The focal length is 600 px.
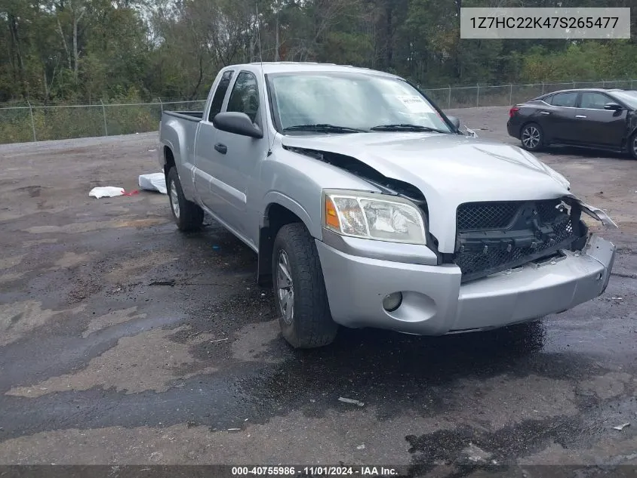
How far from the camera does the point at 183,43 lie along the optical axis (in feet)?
122

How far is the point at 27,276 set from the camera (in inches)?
233

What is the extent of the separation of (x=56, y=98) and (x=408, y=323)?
37.8 m

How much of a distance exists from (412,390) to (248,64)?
3.52m

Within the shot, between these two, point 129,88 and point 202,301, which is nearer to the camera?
point 202,301

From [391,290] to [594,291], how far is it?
142cm

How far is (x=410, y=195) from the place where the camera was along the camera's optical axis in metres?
3.52

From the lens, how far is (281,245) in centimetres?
399

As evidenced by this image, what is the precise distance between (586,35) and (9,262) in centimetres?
5297

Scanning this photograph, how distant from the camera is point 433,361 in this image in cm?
391

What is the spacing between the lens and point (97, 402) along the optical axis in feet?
11.5

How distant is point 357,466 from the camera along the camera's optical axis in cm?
286

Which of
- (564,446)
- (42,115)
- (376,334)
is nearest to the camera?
(564,446)

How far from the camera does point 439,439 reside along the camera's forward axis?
10.0 ft

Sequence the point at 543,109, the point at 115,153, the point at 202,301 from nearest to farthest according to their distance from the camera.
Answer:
the point at 202,301 → the point at 543,109 → the point at 115,153

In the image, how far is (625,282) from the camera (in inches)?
211

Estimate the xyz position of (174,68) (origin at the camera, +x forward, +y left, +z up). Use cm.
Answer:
(3890, 936, 1110)

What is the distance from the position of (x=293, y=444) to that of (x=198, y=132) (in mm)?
3916

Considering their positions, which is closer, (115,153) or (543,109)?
(543,109)

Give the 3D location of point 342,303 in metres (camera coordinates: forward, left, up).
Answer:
(3.42, -0.14, -0.37)

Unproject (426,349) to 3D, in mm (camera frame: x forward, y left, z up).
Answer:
(4090, -736, -754)

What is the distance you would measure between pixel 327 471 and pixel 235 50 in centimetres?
3709

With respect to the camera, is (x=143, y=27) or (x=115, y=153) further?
(x=143, y=27)
